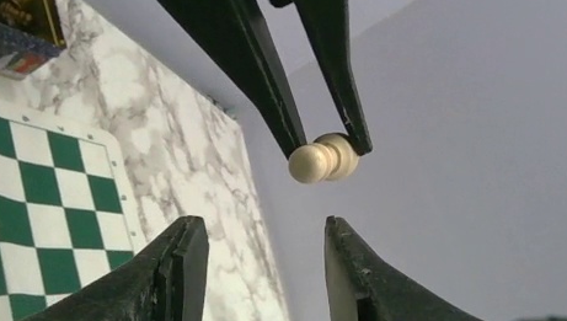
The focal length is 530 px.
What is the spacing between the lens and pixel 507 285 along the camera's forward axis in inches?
24.58

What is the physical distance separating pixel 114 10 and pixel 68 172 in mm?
327

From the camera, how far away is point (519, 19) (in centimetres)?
74.4

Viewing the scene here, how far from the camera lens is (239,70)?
0.167 meters

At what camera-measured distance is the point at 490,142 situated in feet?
2.302

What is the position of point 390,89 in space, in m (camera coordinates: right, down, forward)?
(0.160, -0.107, 0.802)

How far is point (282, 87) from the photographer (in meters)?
0.172

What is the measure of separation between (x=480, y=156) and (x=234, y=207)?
1.094 feet

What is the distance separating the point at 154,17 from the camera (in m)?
0.739

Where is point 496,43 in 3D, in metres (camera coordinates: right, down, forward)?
(0.299, -0.164, 0.748)

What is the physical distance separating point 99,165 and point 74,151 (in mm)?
30

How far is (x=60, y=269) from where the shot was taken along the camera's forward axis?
408 mm

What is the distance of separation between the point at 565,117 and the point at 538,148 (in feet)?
0.167

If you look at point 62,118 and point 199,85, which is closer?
point 62,118

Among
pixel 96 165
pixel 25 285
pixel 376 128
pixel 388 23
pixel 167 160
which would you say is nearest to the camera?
pixel 25 285

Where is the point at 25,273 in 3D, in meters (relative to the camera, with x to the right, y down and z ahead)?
(-0.183, 0.080, 0.376)

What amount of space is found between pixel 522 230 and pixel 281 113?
0.562 m

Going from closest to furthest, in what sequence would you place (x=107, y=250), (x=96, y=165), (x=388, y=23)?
(x=107, y=250)
(x=96, y=165)
(x=388, y=23)

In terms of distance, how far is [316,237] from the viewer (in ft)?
2.596

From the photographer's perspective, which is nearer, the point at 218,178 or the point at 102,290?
the point at 102,290

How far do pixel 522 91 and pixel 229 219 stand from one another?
1.385ft

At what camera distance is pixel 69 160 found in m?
0.474

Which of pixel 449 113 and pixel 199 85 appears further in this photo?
pixel 199 85
